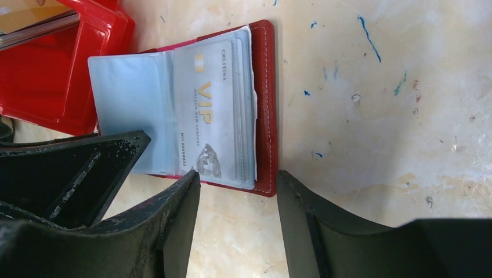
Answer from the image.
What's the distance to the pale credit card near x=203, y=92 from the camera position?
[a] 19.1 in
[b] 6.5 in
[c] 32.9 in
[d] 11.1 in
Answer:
b
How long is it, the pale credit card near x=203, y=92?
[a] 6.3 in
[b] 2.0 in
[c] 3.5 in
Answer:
c
